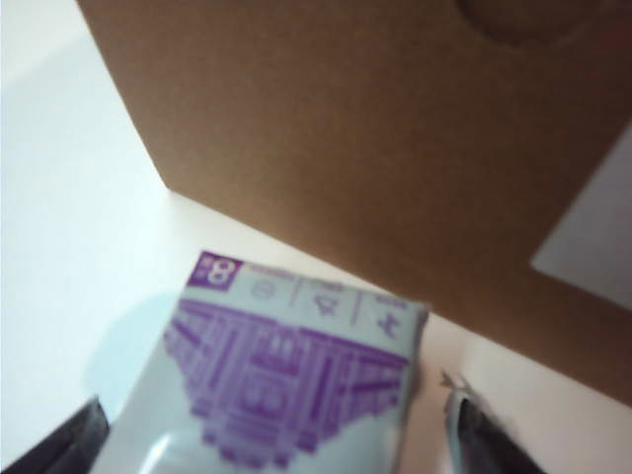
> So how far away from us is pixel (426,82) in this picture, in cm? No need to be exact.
7 cm
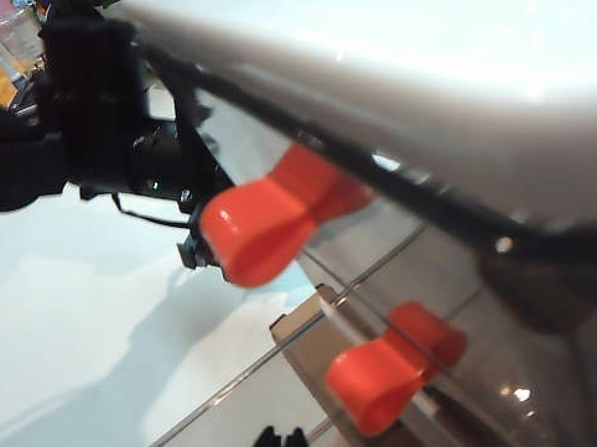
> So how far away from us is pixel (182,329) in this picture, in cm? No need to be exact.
44 cm
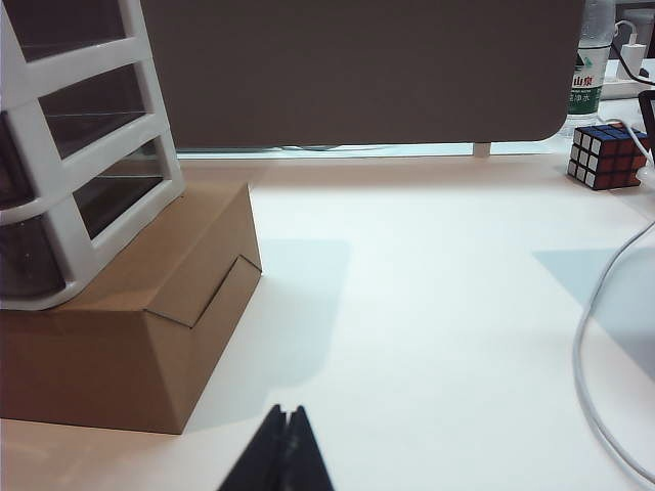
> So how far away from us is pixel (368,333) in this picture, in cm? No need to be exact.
35 cm
